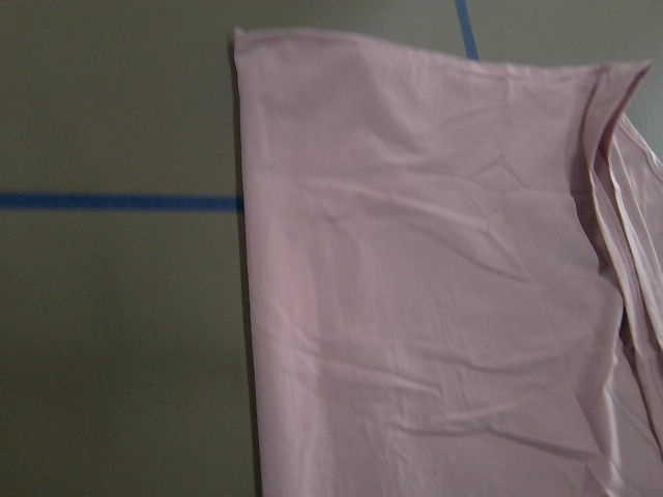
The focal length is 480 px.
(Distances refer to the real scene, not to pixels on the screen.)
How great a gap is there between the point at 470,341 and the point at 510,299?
1.67 inches

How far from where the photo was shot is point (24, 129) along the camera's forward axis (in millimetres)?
263

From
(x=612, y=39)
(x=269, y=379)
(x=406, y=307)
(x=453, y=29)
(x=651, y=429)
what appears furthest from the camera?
(x=612, y=39)

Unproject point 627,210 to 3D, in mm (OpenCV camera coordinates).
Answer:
(224, -31, 364)

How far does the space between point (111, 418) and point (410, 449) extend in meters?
0.16

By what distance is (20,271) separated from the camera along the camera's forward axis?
0.793 feet

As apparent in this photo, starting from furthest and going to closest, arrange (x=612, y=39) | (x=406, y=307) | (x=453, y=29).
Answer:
(x=612, y=39), (x=453, y=29), (x=406, y=307)

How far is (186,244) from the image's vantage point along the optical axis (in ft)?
0.88

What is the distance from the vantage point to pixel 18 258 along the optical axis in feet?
0.80

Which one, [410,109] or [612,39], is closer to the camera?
[410,109]

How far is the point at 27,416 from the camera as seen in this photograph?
225mm

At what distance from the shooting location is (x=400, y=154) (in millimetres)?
324

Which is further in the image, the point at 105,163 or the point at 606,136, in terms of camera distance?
the point at 606,136

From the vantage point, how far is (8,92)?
26.7cm

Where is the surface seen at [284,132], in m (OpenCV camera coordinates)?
(-0.030, -0.076, 0.305)

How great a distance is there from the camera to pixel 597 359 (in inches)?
12.49

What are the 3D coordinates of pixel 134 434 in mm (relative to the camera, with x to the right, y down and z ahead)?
(-96, 89, 234)

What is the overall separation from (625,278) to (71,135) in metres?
0.37

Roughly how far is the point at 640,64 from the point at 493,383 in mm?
326

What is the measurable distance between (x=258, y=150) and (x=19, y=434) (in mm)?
192

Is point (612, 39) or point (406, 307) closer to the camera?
point (406, 307)

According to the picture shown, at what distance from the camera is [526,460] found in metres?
0.28

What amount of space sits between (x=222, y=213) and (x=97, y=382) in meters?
0.11
